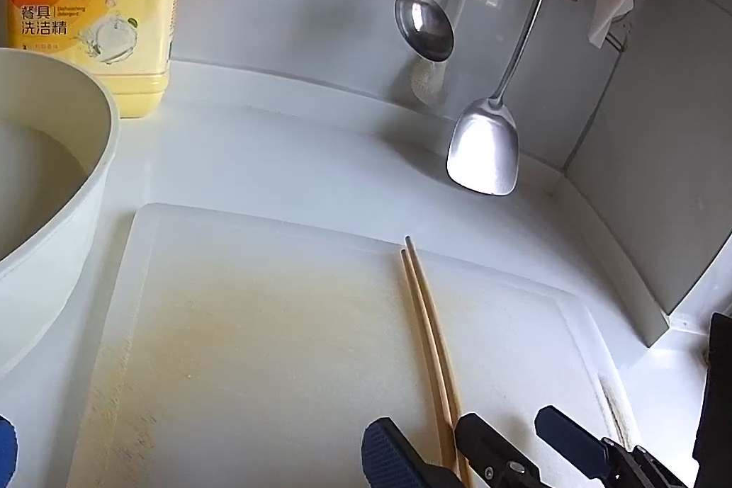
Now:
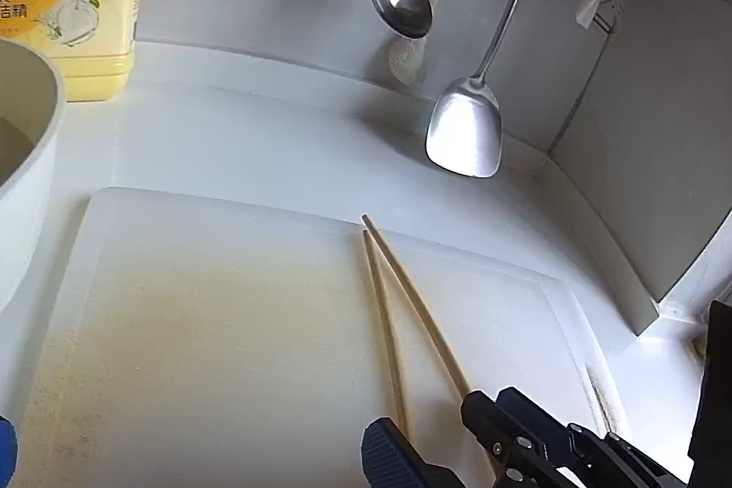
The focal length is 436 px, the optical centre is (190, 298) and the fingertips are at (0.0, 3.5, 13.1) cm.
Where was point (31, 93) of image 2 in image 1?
[77, 109]
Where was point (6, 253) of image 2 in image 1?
[67, 264]
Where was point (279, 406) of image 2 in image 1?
[318, 412]
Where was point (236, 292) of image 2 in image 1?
[277, 306]
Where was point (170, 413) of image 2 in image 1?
[219, 418]
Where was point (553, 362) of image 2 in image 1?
[568, 373]
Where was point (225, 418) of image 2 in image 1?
[269, 422]
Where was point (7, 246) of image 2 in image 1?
[68, 257]
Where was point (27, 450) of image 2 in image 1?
[86, 451]
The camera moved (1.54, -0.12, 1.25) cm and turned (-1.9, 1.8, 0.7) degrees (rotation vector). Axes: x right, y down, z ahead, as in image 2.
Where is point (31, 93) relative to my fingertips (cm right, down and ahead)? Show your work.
Match in image 1: (77, 109)
Lens distortion: too large to triangulate
Depth ≈ 22.4 cm
Right of the camera ≈ -9.4 cm
Down from the camera ≈ -12.1 cm
From the fingertips = (right, down, depth) - fingertips = (-9.4, -12.1, 22.4) - (0.0, 3.5, 13.1) = (-9.4, -15.6, 9.3) cm
Between the fingers? no
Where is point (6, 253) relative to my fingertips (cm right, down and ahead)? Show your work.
Match in image 1: (67, 264)
Lens distortion: too large to triangulate
Depth ≈ 15.4 cm
Right of the camera ≈ -7.0 cm
Down from the camera ≈ -1.7 cm
From the fingertips = (right, down, depth) - fingertips = (-7.0, -1.7, 15.4) - (0.0, 3.5, 13.1) = (-7.0, -5.2, 2.3) cm
Between the fingers? no
